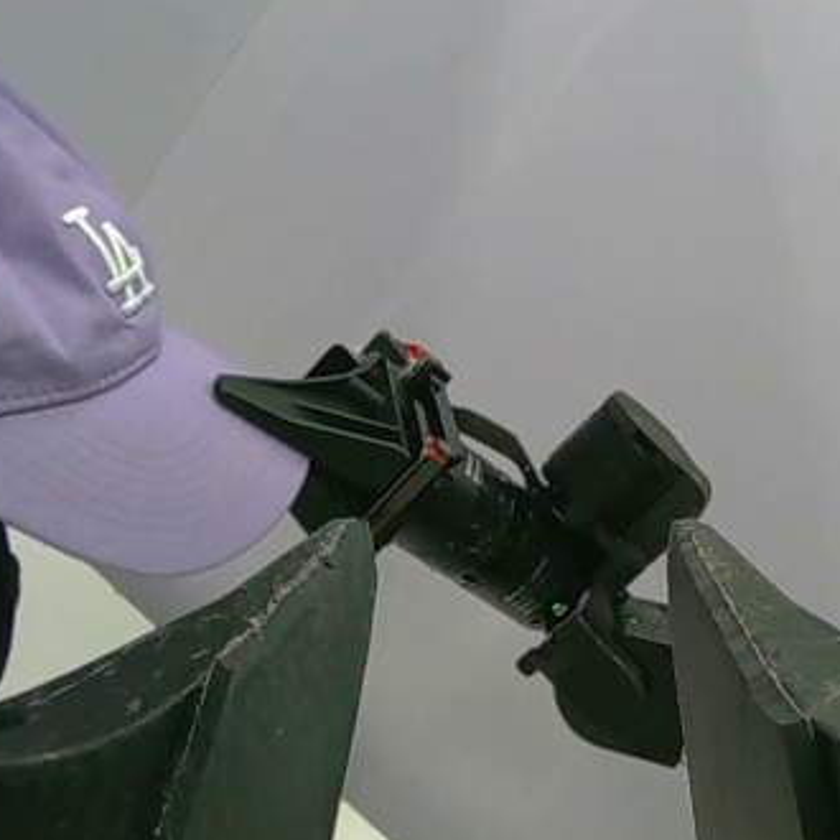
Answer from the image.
<question>If the camera pans steadily, which direction, right or left, keeps the brim at (141, 477) in view the longest?</question>
<answer>left</answer>
<question>Suppose the image were accidentally flipped left-to-right. On which side of centre would the brim at (141, 477) then be, left or right?</question>
<answer>right</answer>
